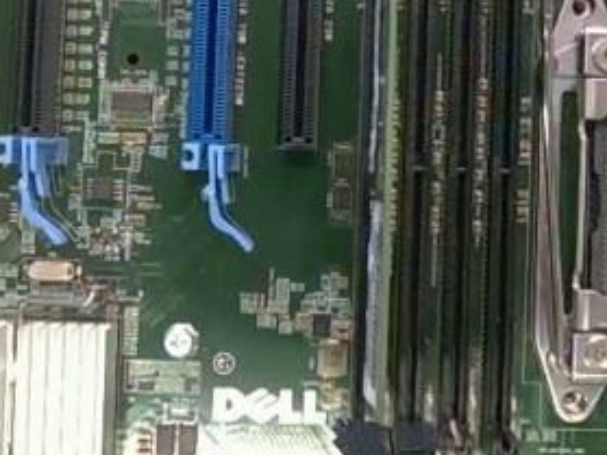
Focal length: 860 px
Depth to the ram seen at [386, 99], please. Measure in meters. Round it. Approx. 0.20 m
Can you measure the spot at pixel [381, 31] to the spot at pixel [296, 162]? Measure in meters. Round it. Approx. 0.04 m
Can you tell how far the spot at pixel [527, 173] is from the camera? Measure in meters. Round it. Approx. 0.20 m
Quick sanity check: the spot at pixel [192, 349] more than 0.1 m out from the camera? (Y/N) Y
